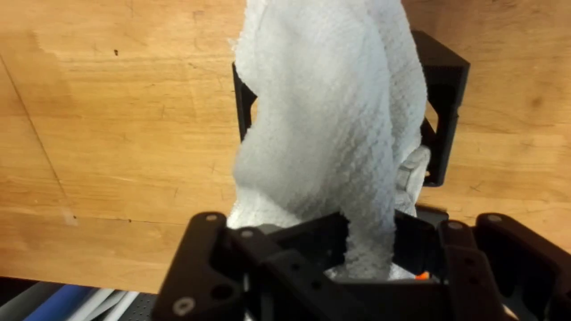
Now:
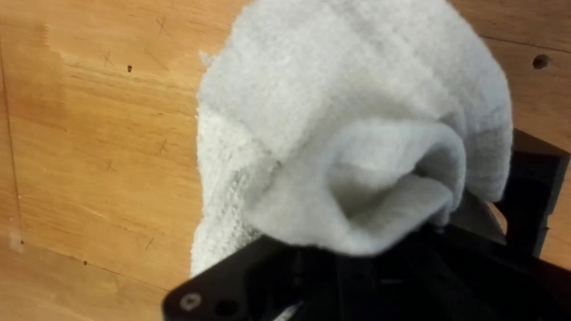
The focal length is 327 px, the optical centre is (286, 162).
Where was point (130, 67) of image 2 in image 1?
[116, 51]
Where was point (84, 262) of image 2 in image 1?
[129, 220]
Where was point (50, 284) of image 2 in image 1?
[107, 244]
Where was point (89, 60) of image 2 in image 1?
[80, 53]
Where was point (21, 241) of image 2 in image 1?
[74, 217]
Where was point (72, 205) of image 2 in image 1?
[105, 178]
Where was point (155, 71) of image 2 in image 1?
[137, 49]
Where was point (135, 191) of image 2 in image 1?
[152, 154]
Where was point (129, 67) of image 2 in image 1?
[115, 51]
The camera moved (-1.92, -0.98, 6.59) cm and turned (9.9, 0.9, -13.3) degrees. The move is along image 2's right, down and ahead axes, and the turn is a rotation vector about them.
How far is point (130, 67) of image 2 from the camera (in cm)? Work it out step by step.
Same point in image 1: (116, 51)
Lens distortion: small
Corrected for the turn = (116, 51) rotated by (-9.9, -0.9, 13.3) degrees = (141, 76)
Parallax in x = 141 - 130 = 11 px
Pixels from centre = 141 - 286 = -145 px
Depth = (focal length * move right - pixels from centre * move ahead) / parallax = (327 * (-1.92) - (-145) * 6.59) / 11 = (-627.84 - (-955.55)) / 11 = 327.71 / 11 = 29.8 cm
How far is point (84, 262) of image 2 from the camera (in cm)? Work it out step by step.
Same point in image 1: (129, 220)
Lens distortion: small
Corrected for the turn = (129, 220) rotated by (-9.9, -0.9, 13.3) degrees = (100, 240)
Parallax in y = 240 - 262 = -22 px
Pixels from centre = 240 - 162 = 78 px
Depth = (focal length * move down - pixels from centre * move ahead) / parallax = (327 * (-0.98) - 78 * 6.59) / (-22) = (-320.46 - 514.02) / (-22) = -834.48 / (-22) = 37.9 cm
